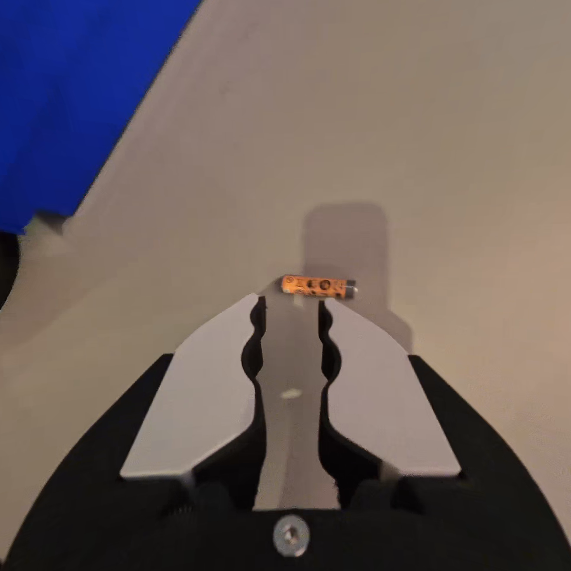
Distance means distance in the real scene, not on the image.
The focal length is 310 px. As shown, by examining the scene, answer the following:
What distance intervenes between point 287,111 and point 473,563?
0.724 feet

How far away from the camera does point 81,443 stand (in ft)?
0.221

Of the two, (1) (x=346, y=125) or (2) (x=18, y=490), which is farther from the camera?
(2) (x=18, y=490)

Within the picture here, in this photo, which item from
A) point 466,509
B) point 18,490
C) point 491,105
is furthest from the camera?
point 18,490

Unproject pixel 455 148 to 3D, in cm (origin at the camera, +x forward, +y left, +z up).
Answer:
(17.9, -9.5, 7.4)

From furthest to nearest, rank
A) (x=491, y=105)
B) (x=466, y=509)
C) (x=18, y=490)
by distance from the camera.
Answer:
(x=18, y=490), (x=491, y=105), (x=466, y=509)

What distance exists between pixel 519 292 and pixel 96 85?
10.30 inches

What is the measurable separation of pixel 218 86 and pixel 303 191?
9.1 centimetres

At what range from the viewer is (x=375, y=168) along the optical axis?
188 mm

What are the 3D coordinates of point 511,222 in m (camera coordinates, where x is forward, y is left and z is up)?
(0.167, -0.121, 0.032)

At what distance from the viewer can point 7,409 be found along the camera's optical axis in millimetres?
228

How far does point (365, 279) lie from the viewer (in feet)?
0.594

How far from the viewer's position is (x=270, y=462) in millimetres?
180

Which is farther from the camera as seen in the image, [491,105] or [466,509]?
[491,105]

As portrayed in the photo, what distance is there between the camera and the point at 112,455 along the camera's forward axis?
64 millimetres

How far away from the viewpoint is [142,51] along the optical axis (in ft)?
0.686

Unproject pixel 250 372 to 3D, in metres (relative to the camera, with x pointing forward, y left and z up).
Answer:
(0.099, 0.011, -0.029)

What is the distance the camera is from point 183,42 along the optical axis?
22.8 centimetres

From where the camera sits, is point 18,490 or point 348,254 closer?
point 348,254

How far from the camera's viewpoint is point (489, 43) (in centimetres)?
18.2

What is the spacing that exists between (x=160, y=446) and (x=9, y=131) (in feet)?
0.618

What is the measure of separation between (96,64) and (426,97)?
7.24 inches

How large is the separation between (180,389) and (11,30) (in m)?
0.178
